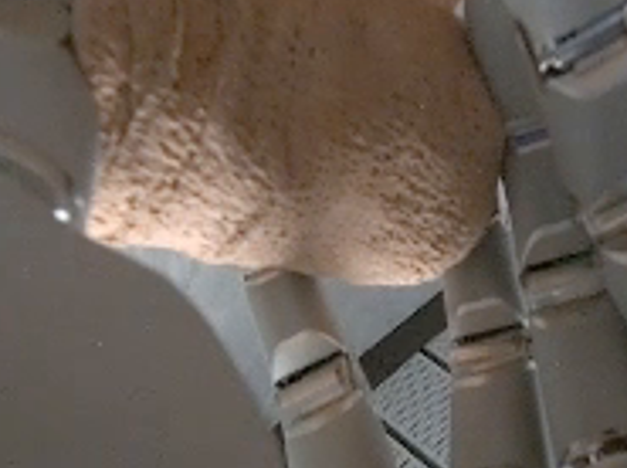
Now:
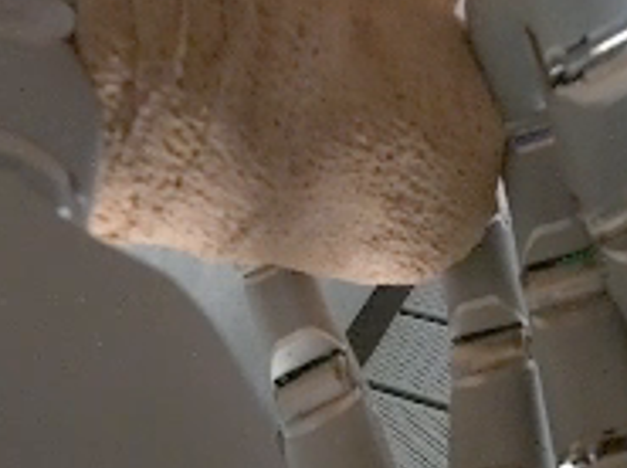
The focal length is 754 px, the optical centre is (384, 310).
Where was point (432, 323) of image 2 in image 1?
hidden
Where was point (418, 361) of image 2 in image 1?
hidden
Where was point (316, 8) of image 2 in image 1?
moved
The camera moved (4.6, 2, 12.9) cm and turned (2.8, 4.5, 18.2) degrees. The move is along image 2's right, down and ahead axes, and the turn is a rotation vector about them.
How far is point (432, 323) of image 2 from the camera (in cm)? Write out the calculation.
Same point in image 1: hidden, so can't triangulate
Depth by eye ~ 152.8 cm
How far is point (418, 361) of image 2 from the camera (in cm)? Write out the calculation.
Same point in image 1: hidden, so can't triangulate
Depth by eye ~ 148.6 cm
